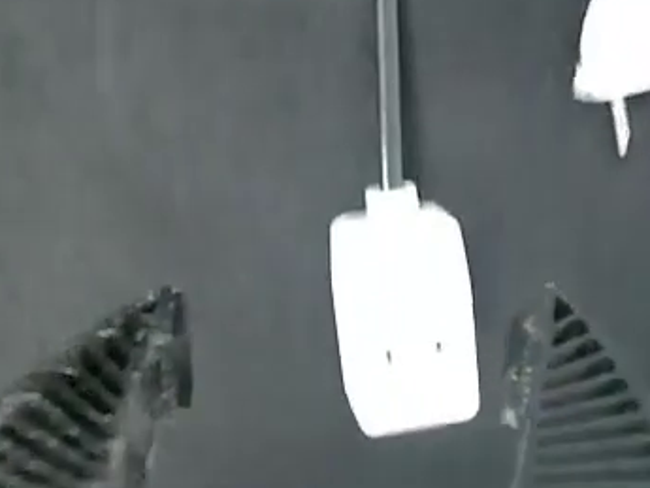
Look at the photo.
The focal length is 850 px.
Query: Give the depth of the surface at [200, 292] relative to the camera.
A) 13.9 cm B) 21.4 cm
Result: B
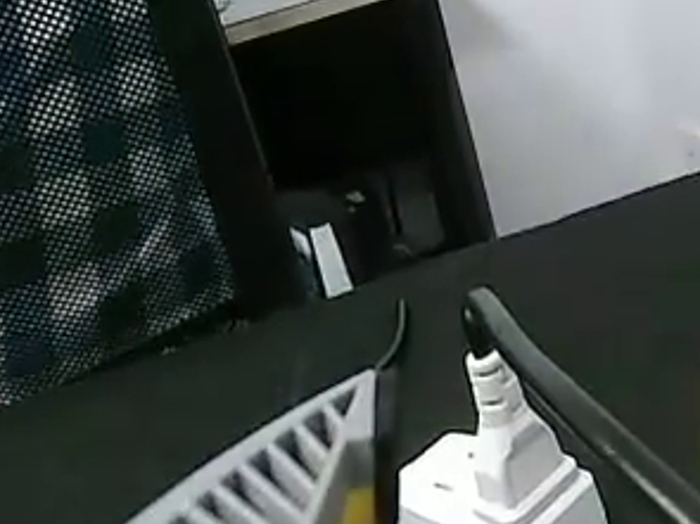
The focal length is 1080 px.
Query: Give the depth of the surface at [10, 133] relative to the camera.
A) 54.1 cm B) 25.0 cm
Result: A
